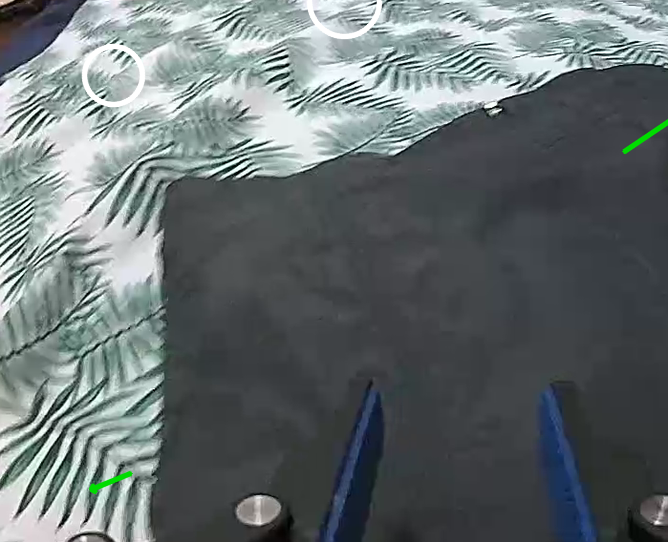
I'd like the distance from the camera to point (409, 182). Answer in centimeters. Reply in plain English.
Close to 32.8cm.
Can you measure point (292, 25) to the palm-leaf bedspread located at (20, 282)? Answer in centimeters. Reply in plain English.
I get 48.2cm.
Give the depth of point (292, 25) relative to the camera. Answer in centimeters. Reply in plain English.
Somewhere near 68.7cm.
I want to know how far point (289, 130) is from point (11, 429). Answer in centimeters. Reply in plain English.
About 31.0cm apart.
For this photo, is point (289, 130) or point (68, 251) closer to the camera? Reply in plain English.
That's point (68, 251).
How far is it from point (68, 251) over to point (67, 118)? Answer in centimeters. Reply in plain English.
roughly 24.9cm
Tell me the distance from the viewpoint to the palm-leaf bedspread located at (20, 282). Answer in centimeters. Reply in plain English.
Its depth is about 34.9cm.
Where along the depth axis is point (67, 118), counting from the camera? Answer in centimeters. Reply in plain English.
About 52.6cm.
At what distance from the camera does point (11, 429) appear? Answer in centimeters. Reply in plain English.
I'd say 25.5cm.
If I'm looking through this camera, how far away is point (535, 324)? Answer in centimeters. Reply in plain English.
About 23.2cm from the camera.
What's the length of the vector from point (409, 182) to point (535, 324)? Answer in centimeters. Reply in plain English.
Somewhere around 12.7cm.
